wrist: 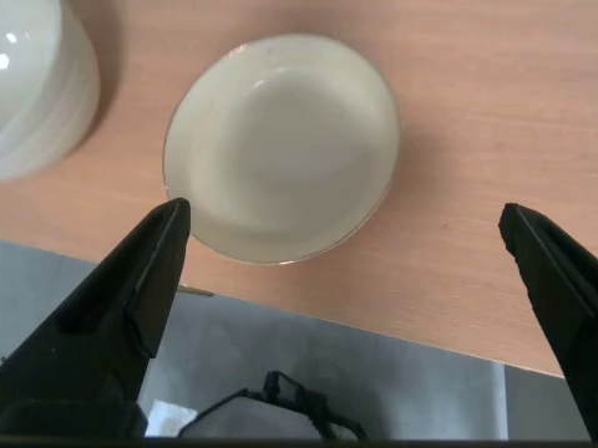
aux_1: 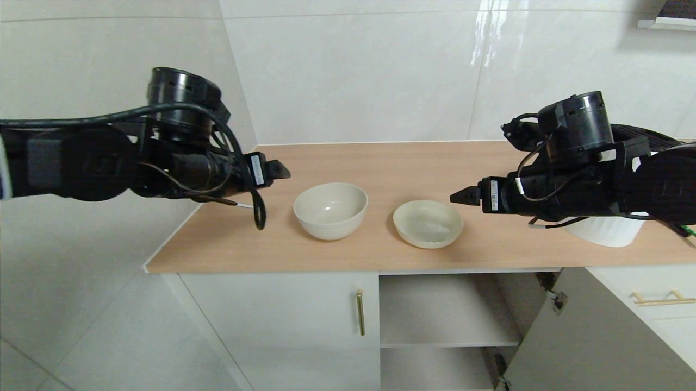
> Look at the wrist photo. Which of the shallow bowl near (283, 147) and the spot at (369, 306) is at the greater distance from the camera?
the shallow bowl near (283, 147)
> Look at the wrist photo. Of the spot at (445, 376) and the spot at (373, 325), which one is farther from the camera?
the spot at (445, 376)
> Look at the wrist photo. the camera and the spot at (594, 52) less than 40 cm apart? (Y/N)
Y
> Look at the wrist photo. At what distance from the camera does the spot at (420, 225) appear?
22.4 cm
